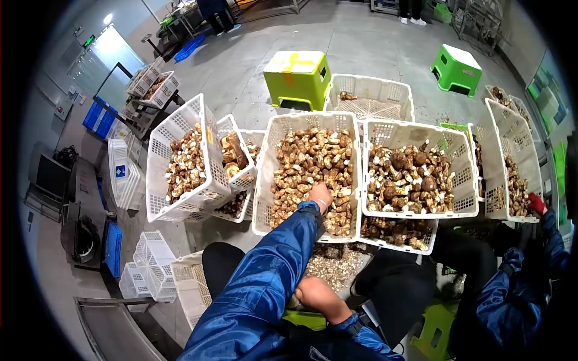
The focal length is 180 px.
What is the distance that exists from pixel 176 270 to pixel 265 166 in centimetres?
88.7

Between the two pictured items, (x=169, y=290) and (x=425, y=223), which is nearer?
(x=425, y=223)

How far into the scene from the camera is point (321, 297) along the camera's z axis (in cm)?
33.5

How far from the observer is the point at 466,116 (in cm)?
94.0

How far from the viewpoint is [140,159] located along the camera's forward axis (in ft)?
5.507

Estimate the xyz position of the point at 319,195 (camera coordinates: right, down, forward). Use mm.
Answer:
(66, 55, 595)

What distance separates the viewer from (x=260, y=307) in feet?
0.672

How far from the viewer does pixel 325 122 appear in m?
0.749

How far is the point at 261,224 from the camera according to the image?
0.655m

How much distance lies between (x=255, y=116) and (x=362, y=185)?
98.4 cm

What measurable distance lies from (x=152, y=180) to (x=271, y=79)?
86.2cm

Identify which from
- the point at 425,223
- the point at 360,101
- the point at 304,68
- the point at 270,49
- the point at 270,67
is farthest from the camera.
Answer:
the point at 270,49

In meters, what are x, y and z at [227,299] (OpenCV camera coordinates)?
(-0.097, 0.165, 0.197)

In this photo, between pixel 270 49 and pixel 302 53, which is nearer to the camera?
pixel 302 53

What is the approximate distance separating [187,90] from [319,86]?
72.82 inches

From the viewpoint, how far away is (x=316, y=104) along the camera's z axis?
1.053 m

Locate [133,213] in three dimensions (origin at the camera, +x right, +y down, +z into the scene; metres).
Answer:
(-1.694, 0.361, 1.278)

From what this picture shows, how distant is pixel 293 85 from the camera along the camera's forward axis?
98.4cm

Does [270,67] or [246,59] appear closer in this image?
[270,67]

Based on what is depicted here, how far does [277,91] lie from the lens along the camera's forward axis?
1.109 metres

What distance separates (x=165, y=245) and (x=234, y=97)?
1353mm

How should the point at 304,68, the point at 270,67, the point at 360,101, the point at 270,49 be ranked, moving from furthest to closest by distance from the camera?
the point at 270,49 > the point at 360,101 > the point at 270,67 > the point at 304,68

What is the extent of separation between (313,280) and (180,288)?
926 millimetres
